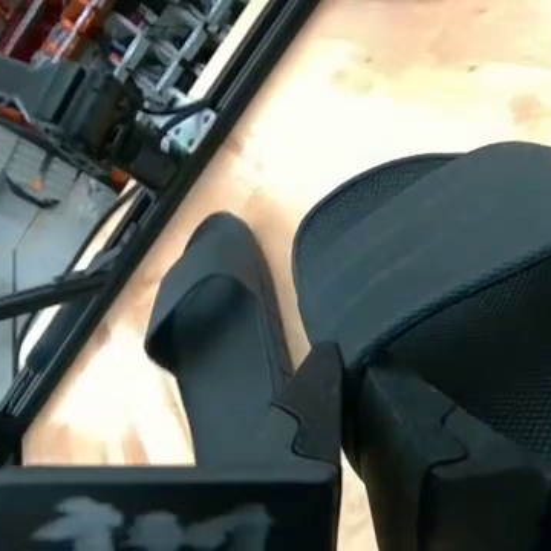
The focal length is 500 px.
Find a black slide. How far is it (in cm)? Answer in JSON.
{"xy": [215, 335], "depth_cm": 34.7}
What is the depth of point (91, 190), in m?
2.729
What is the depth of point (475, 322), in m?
0.135
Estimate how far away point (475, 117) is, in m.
0.302
